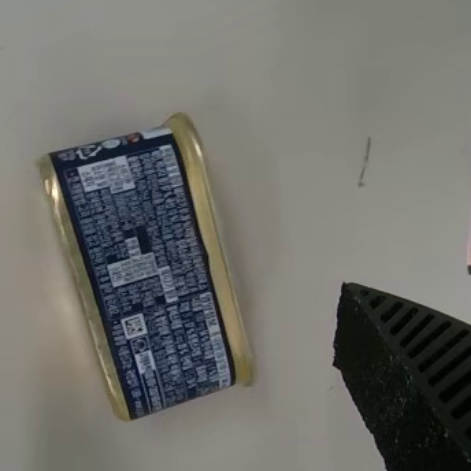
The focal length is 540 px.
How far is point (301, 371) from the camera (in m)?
0.264
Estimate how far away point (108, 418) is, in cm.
23.6
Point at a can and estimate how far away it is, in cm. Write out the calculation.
Position in the image: (151, 275)
Edges: (114, 139), (193, 397)
Apparent size = √((193 − 114)² + (397 − 139)²) = 270 px
Actual size ≈ 9.0 cm
Distance = focal length × actual size ÷ apparent size = 540 × 9.0 ÷ 270 = 18.0 cm
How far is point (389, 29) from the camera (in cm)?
25.2
